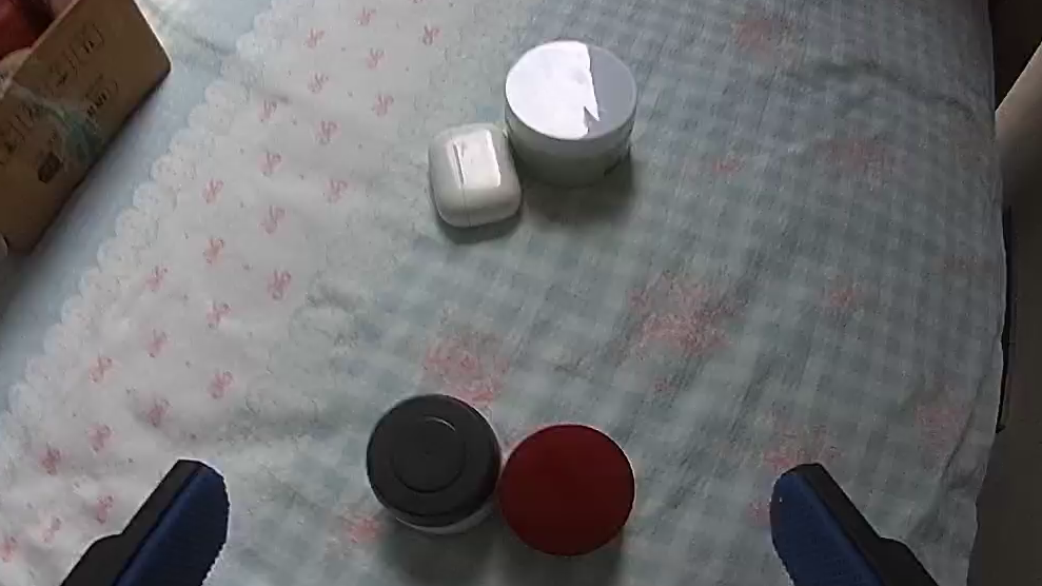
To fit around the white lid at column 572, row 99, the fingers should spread 7 cm.
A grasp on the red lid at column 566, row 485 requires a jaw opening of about 5 cm.
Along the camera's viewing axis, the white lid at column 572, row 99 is 31 cm out.
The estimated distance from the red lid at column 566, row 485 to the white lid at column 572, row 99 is 18 cm.
